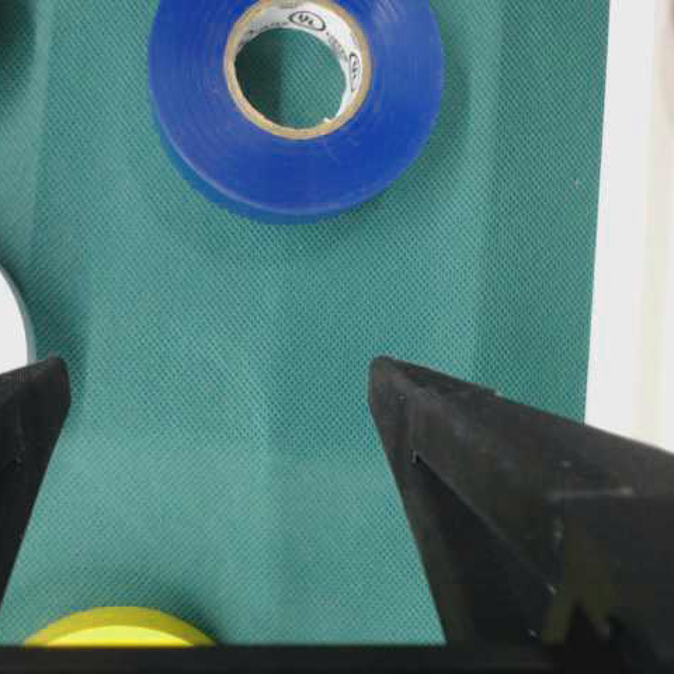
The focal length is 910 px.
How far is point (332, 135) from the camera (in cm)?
22.6
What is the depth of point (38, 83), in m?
0.237
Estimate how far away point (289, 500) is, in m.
0.241
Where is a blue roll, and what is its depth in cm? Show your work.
Pixel: (273, 172)
Edges: (155, 111), (438, 111)
Size in the image = 438 - 155 = 283 px
True size ≈ 7.1 cm
Depth = focal length · true size / size in the image = 910 · 7.1 / 283 = 22.8 cm
